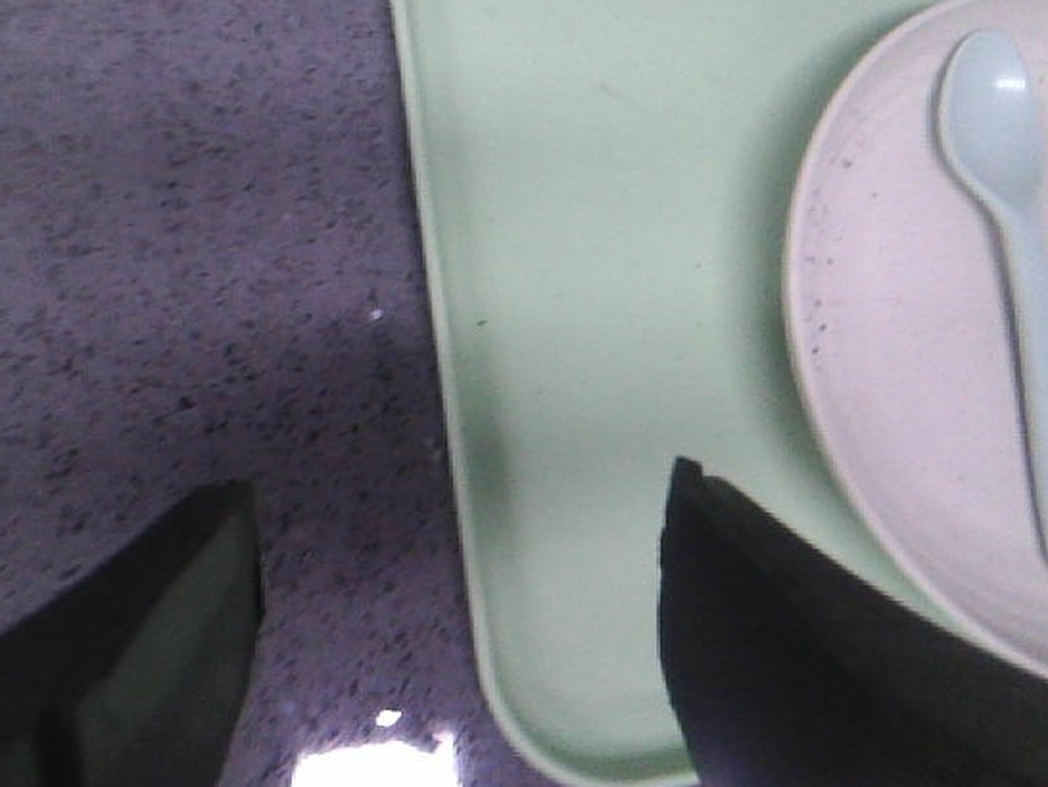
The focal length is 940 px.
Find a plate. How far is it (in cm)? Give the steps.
Location: (895, 302)
Edge pixels: (928, 10), (928, 594)
Span in pixels = 594 - 10 = 584 px
True span ~ 16.1 cm
Depth = focal length * true span / span in pixels = 940 * 16.1 / 584 = 25.9 cm
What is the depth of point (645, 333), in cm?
25.6
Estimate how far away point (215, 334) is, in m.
0.234
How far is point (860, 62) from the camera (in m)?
0.262
